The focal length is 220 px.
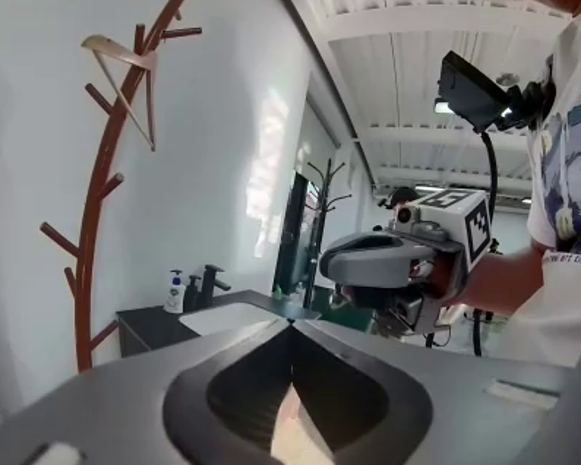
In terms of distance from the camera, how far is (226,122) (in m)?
0.977

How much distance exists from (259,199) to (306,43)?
145.7cm

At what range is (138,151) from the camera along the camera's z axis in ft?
2.128

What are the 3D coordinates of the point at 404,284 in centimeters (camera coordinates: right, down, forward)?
(9.7, 4.5, 17.6)

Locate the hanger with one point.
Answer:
(125, 75)

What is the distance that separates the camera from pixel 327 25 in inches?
51.12

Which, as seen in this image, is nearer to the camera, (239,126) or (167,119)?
(167,119)

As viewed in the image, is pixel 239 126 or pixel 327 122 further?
pixel 327 122

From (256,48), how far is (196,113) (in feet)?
2.075

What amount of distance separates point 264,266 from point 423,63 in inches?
89.17

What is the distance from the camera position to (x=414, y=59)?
1508mm

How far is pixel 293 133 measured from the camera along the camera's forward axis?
1556 millimetres

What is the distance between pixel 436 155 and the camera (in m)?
3.246

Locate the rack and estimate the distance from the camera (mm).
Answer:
(88, 239), 337 mm

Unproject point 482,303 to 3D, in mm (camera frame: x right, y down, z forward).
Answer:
(227, 88, 211)

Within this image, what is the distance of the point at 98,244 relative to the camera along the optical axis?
585 millimetres

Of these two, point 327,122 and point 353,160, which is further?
point 353,160

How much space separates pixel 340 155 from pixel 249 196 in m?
2.281

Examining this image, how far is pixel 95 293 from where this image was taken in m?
0.587
